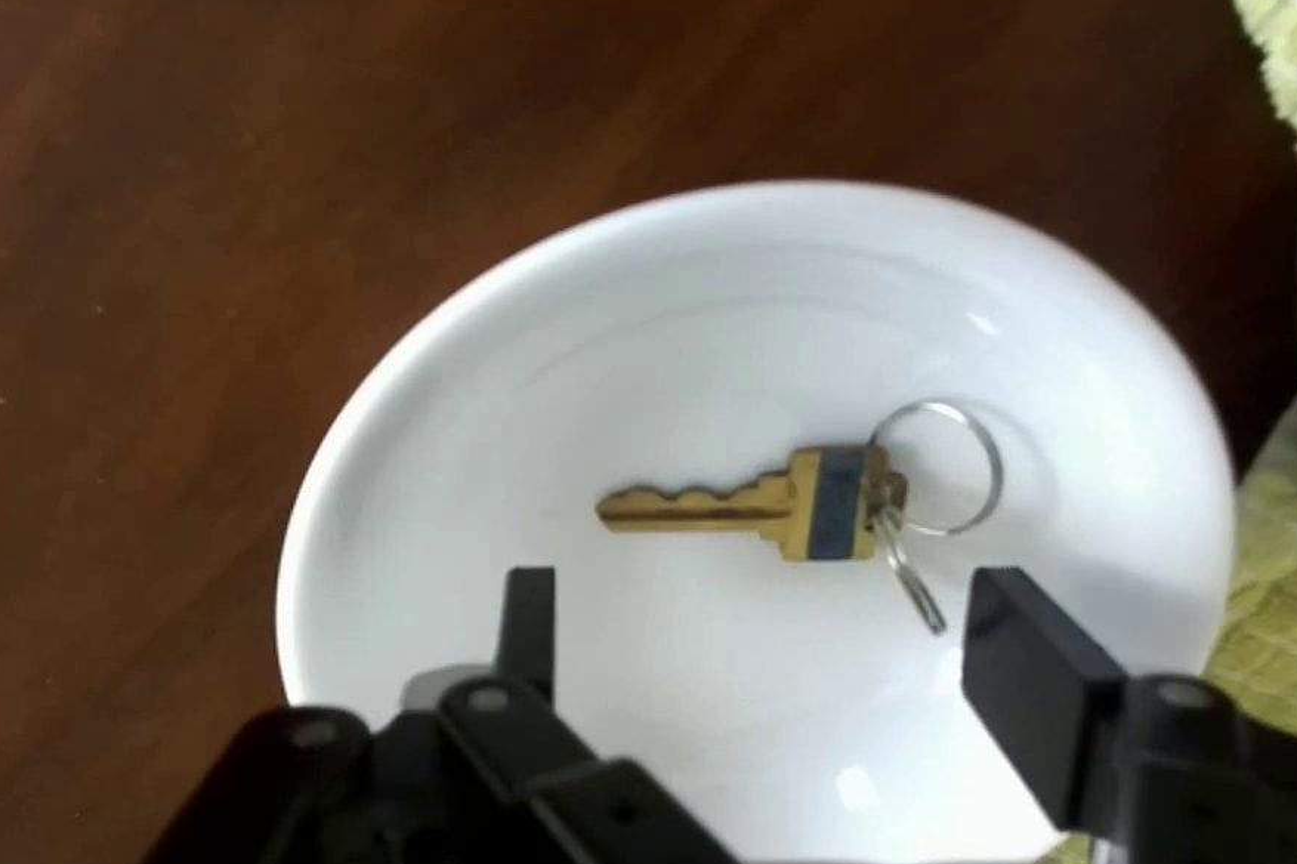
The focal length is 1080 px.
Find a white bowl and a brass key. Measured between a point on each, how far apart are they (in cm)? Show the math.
White bowl: at (701, 338), depth ~ 15.5 cm
Brass key: at (806, 505), depth ~ 16.9 cm
Difference in the image plane ~ 3.0 cm
Depth difference = 16.9 - 15.5 = 1.4 cm
Total distance = sqrt(difference in the image plane**2 + depth difference**2) = sqrt(3.0**2 + 1.4**2) = 3.3 cm
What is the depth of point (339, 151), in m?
0.15
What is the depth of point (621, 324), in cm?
14.8
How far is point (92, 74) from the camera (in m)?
0.14
